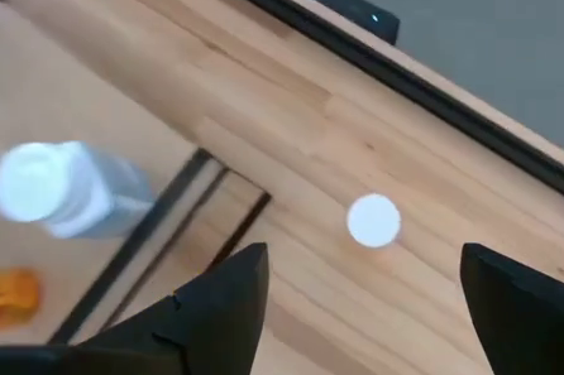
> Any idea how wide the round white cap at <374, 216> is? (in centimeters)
4.4 cm
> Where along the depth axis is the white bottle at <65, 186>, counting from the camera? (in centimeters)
19.7 cm
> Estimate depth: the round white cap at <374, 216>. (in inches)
13.8 in
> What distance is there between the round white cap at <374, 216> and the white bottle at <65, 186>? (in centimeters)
22.8 cm
